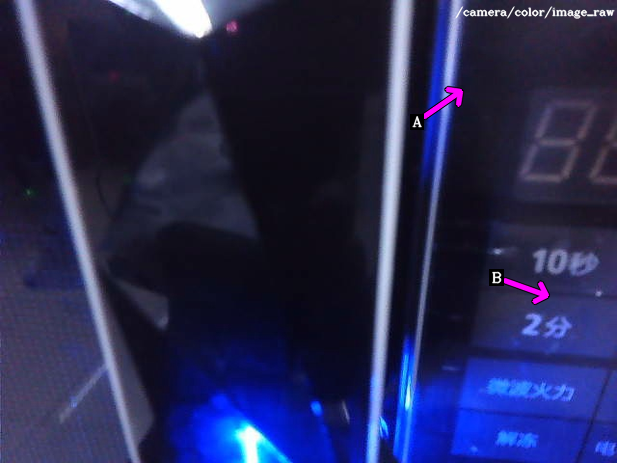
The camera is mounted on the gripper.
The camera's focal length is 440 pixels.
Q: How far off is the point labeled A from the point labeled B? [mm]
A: 43
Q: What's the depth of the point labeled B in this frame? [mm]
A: 85
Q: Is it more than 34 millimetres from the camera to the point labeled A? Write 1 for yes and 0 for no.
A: 1
